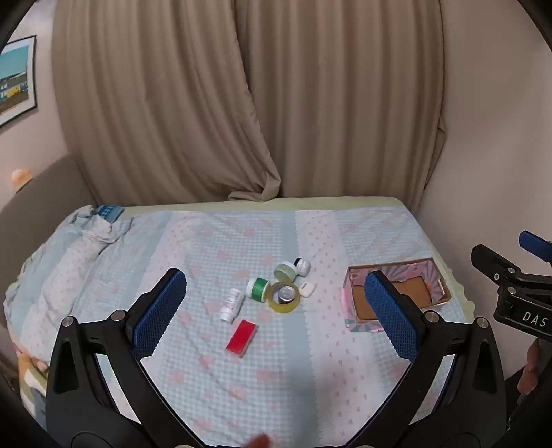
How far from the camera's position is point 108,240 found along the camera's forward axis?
753 millimetres

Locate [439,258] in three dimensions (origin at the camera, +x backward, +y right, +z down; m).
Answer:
(-0.628, 0.626, 0.177)

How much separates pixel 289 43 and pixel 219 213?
0.80 metres

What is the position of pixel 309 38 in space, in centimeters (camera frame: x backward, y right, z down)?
(-65.7, 13.6, -72.6)

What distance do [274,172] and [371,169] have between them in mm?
501

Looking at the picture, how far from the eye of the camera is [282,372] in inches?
16.14

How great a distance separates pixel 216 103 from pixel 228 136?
6.53 inches

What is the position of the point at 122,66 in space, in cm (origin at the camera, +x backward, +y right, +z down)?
(-66.3, -78.7, -74.4)

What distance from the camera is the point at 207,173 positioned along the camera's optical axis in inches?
39.96

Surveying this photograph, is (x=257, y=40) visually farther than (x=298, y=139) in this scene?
No

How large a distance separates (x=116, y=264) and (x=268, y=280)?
0.64 metres

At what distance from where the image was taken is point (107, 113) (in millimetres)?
792

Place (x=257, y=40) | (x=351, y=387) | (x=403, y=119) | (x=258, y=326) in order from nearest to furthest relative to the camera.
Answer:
(x=351, y=387)
(x=258, y=326)
(x=257, y=40)
(x=403, y=119)

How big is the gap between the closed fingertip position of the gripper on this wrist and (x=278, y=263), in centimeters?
58.3

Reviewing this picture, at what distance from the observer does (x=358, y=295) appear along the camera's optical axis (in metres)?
0.57

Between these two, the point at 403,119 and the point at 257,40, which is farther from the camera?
the point at 403,119

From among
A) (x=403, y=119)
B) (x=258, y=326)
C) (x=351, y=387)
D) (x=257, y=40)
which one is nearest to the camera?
(x=351, y=387)

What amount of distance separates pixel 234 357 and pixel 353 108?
1.04 metres

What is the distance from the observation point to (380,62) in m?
0.65

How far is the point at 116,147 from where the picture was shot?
3.049ft

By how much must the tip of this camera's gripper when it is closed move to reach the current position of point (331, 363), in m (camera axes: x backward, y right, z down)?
(-0.287, 0.137, 0.340)

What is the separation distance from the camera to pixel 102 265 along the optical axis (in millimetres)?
660

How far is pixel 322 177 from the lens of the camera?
1.05 meters

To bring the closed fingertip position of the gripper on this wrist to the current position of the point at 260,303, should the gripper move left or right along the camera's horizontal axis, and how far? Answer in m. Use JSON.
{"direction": "left", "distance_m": 0.047}

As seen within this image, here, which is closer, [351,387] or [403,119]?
[351,387]

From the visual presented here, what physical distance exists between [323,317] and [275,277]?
0.652 ft

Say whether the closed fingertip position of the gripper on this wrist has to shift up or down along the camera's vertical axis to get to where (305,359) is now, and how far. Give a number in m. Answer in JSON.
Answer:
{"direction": "down", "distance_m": 0.333}
